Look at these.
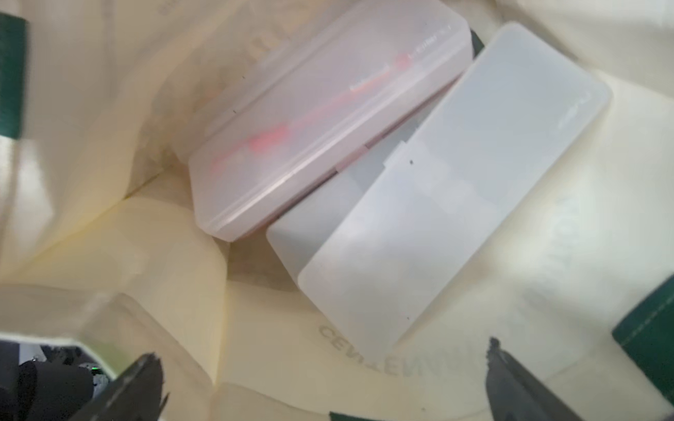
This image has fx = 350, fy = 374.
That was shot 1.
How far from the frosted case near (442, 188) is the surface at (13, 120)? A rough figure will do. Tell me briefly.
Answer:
About 199 millimeters apart.
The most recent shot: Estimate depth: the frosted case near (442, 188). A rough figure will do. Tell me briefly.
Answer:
Looks like 205 millimeters.
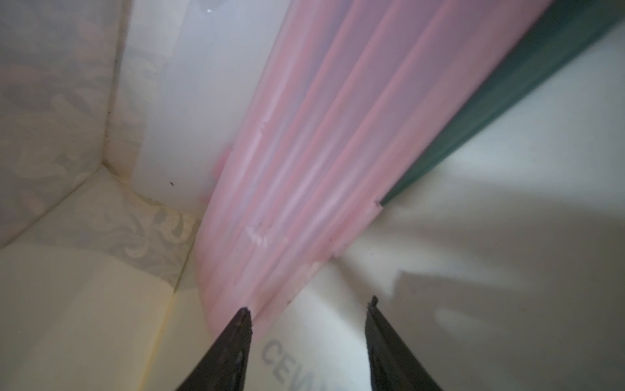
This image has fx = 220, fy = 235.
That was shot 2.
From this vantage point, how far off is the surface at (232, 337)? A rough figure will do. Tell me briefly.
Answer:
Depth: 75 millimeters.
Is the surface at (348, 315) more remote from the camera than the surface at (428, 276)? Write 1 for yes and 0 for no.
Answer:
1
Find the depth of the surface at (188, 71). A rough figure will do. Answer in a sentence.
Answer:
That's 134 millimeters.
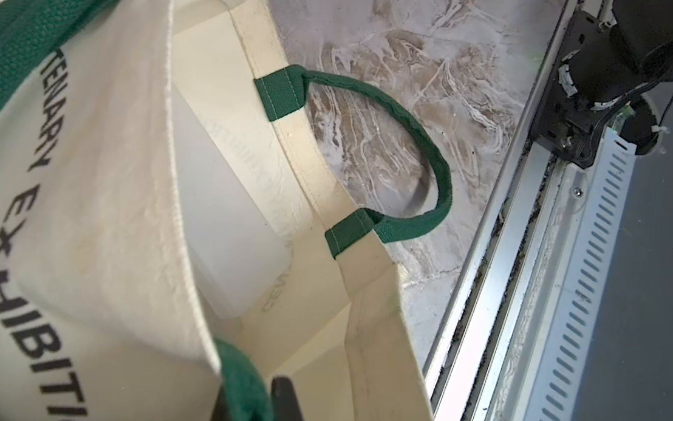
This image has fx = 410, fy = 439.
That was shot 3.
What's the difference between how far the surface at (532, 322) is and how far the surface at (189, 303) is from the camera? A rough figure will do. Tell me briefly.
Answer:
346 millimeters, approximately.
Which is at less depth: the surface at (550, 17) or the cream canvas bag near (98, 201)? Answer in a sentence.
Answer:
That would be the cream canvas bag near (98, 201).
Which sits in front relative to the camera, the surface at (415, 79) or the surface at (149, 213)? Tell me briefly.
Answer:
the surface at (149, 213)
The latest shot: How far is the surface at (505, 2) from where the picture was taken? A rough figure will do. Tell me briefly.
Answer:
Estimated at 539 millimeters.
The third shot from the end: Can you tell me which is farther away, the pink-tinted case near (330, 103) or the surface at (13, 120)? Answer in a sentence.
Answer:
The farther one is the pink-tinted case near (330, 103).
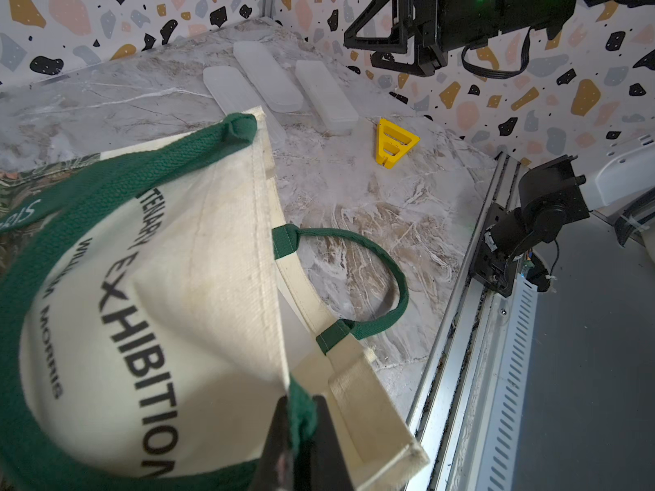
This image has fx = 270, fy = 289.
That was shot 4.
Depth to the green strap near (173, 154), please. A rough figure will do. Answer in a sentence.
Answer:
It's about 155 millimeters away.
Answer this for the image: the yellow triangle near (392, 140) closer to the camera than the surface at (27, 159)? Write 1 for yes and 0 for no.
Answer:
0
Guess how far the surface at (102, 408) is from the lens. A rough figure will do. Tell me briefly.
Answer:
Roughly 103 millimeters from the viewpoint.
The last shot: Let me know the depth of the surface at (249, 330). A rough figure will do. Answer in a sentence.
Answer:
It's about 100 millimeters away.
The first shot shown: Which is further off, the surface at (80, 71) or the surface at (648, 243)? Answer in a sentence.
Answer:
The surface at (648, 243) is deeper.
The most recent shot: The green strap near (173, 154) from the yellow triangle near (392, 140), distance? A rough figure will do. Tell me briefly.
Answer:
517 millimeters
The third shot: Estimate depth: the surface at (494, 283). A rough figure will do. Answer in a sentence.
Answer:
I'd say 430 millimeters.
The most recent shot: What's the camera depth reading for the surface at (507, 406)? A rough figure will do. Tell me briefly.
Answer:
Estimated at 376 millimeters.
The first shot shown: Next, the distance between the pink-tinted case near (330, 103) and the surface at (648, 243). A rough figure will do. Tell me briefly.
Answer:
Around 175 millimeters, point to point.
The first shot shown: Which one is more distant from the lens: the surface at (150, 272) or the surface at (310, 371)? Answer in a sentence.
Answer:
The surface at (310, 371) is deeper.
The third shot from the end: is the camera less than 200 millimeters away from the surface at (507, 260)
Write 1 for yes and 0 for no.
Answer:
1
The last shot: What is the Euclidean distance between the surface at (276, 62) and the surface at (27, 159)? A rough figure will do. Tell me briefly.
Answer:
Approximately 501 millimeters.
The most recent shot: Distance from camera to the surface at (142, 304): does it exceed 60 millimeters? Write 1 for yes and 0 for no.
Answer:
1
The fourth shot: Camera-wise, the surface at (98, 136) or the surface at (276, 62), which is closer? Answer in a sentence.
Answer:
The surface at (98, 136) is the nearer one.
